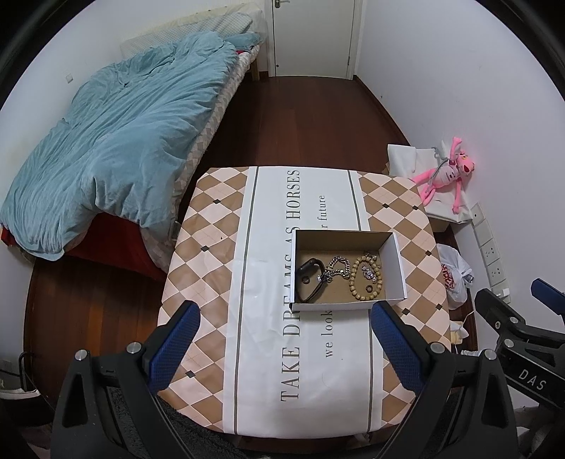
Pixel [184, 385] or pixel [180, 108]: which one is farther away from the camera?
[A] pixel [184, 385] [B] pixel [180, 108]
[B]
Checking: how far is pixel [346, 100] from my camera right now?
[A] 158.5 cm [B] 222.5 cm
[A]
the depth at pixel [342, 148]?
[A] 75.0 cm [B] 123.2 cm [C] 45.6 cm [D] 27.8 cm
[B]
